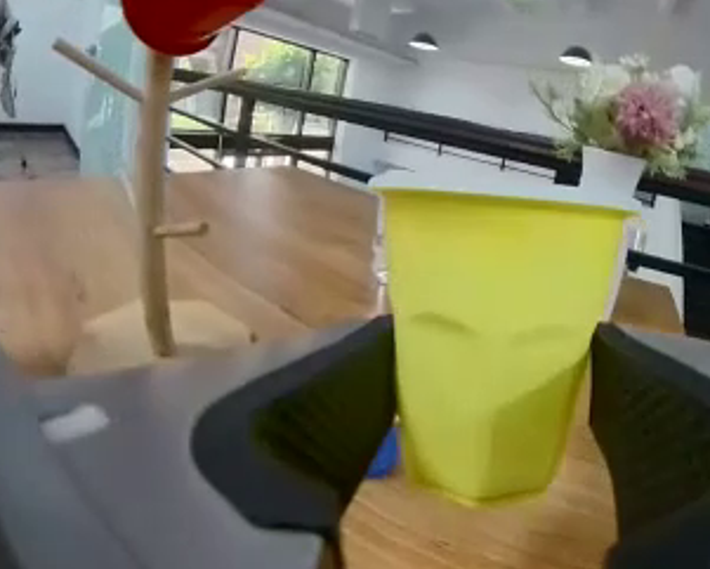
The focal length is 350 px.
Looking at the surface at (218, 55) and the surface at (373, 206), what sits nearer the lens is the surface at (373, 206).
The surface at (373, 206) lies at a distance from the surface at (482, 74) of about 6.81m.
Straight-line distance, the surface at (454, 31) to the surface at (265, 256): 7.43m.
